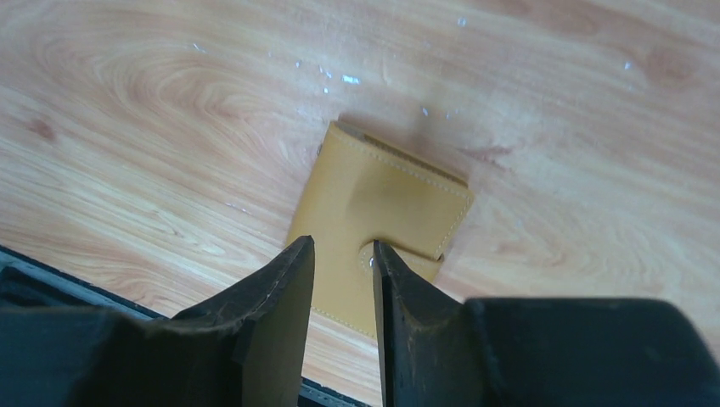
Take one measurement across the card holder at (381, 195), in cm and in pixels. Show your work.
Physical span: about 7.9 cm
Edges: (300, 202), (439, 267)
Span in the image = sqrt((439 - 300)^2 + (267 - 202)^2) = 153 px
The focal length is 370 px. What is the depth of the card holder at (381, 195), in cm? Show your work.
Depth = focal length * physical span / span in the image = 370 * 7.9 / 153 = 19.1 cm
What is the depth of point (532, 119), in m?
0.16
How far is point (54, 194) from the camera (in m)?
0.24
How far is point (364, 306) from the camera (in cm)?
19.6
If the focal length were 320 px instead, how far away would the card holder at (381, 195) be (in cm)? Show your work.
Depth = focal length * physical span / span in the image = 320 * 7.9 / 153 = 16.5 cm
